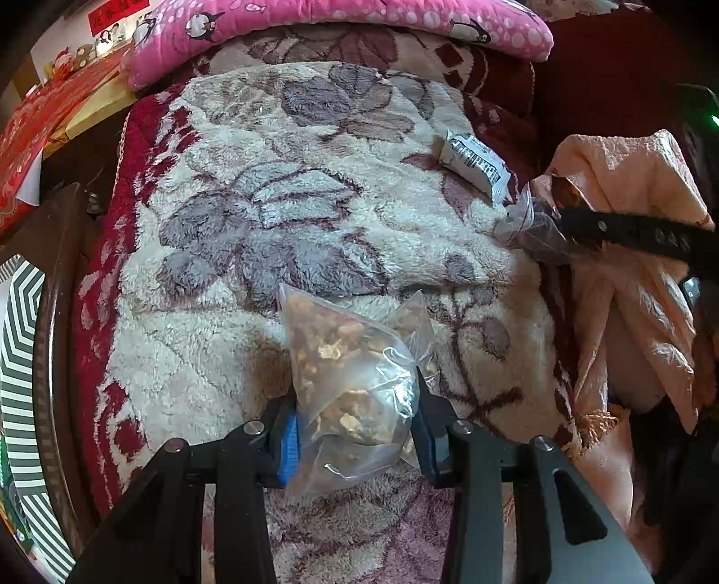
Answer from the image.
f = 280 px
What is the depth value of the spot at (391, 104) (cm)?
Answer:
I'd say 22.7 centimeters.
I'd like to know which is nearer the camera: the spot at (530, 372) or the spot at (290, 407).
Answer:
It's the spot at (290, 407).
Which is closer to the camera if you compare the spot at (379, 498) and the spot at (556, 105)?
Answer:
That's the spot at (379, 498).
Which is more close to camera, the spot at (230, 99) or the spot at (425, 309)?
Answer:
The spot at (425, 309) is nearer the lens.
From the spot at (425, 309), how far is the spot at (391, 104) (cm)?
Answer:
About 22.6 centimeters, straight-line.
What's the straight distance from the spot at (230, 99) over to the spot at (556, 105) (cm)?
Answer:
It's about 39.5 centimeters.
